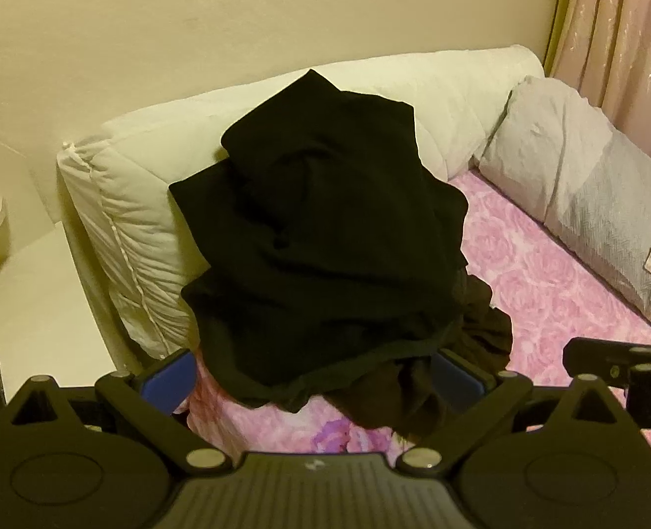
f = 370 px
Prompt: How far is the grey pillow at pixel (584, 170) from where the picture was taken? In cm, please.
Response: 66.0 centimeters.

Prompt: What's the distance to the pink rose-patterned bedsheet at pixel (543, 303) from the camera position? In cm, please.
Response: 59.6 centimeters.

Prompt: checking depth order, the white quilted cushion at pixel (124, 213) or the point at (374, 194) nearer the camera?
Response: The white quilted cushion at pixel (124, 213).

Prompt: Can you tell how much farther the camera is from the point at (355, 3) than from the cream wall at pixel (222, 11)? In cm, please.
Response: 14.4 centimeters.

Prompt: Give the depth of the point at (281, 332) relative to the camera. In cm, please.
Response: 38.9 centimeters.

